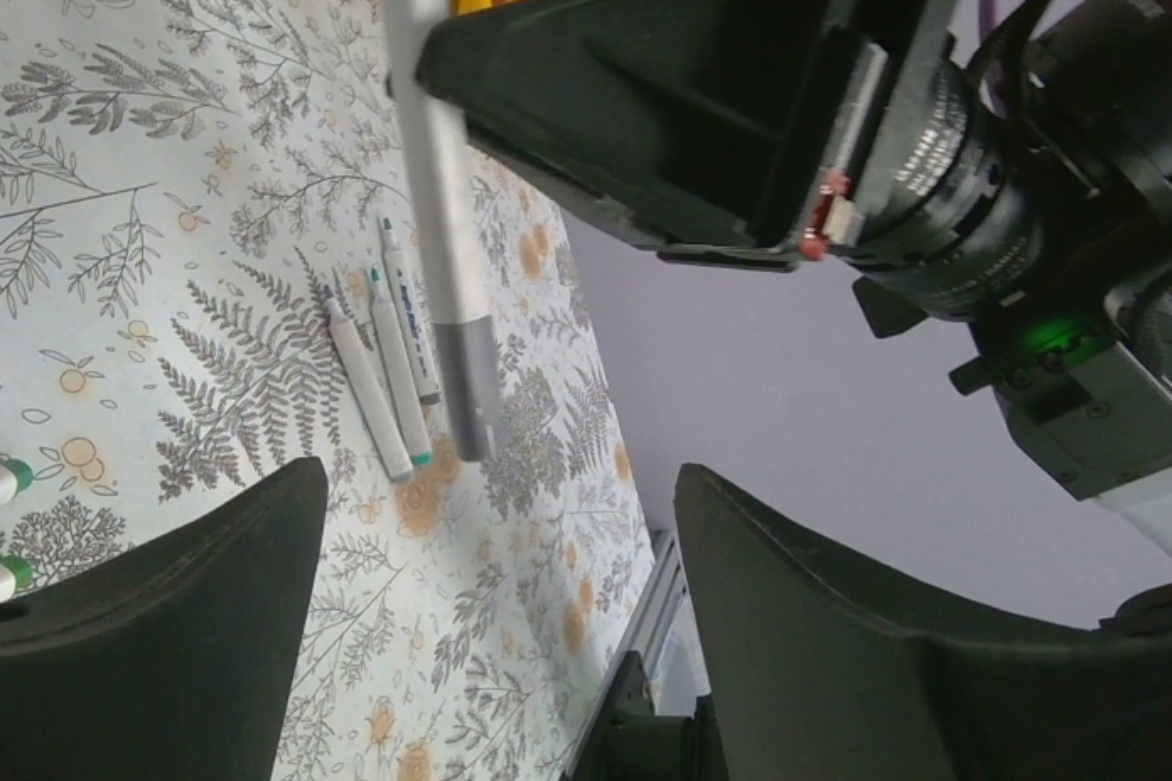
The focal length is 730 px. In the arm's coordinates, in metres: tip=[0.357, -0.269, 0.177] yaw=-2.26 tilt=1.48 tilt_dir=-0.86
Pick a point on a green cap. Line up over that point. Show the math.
Green cap: at (17, 565)
Going straight down, the gripper lands at: (20, 569)
Gap right in the picture ≈ -0.006 m
Gap up in the picture ≈ -0.001 m
Picture right, in the arm's axes = (cos(yaw), sin(yaw)) = (cos(-2.26), sin(-2.26)) = (-0.636, -0.772)
Picture up, in the arm's axes = (-sin(yaw), cos(yaw)) = (0.772, -0.636)
Move = gap right × picture right + gap up × picture up = -0.006 × (-0.636, -0.772) + (-0.001) × (0.772, -0.636) = (0.003, 0.005) m
New position = tip + move = (0.357, -0.269) + (0.003, 0.005) = (0.360, -0.264) m
Distance to move = √(0.003² + 0.005²) = 0.006 m
Lined up before moving (within 0.02 m)? 0.006 < 0.02, so yes
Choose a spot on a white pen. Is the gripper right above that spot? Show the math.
White pen: at (370, 397)
Going straight down, the gripper lands at: (20, 569)
Gap right in the picture ≈ 0.135 m
Gap up in the picture ≈ 0.121 m
Picture right, in the arm's axes = (cos(yaw), sin(yaw)) = (cos(-2.26), sin(-2.26)) = (-0.636, -0.772)
Picture up, in the arm's axes = (-sin(yaw), cos(yaw)) = (0.772, -0.636)
Move = gap right × picture right + gap up × picture up = 0.135 × (-0.636, -0.772) + 0.121 × (0.772, -0.636) = (0.008, -0.181) m
New position = tip + move = (0.357, -0.269) + (0.008, -0.181) = (0.365, -0.450) m
Distance to move = √(0.008² + (-0.181)²) = 0.181 m
Lined up (within 0.02 m)? 0.181 ≥ 0.02, so no
